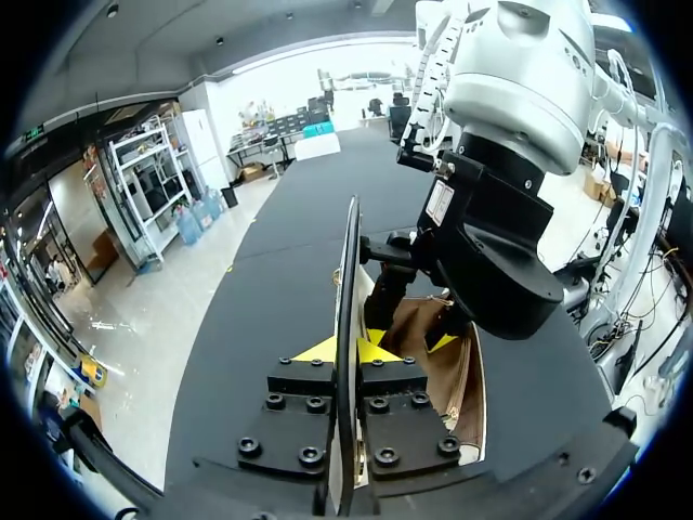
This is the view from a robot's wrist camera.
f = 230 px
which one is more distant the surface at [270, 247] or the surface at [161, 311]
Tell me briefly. The surface at [161, 311], it's more distant.
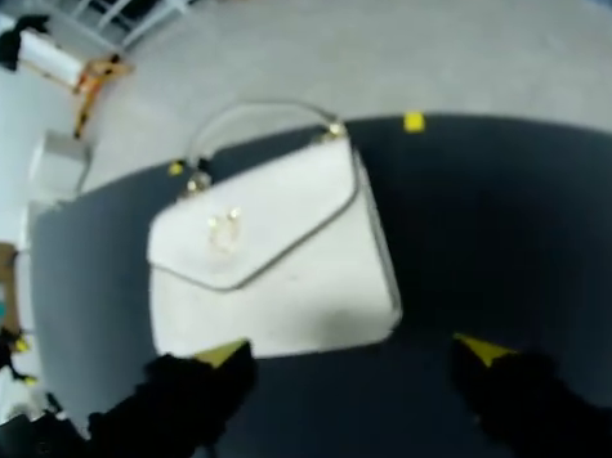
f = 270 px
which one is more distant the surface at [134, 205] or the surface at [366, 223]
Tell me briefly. The surface at [134, 205], it's more distant.
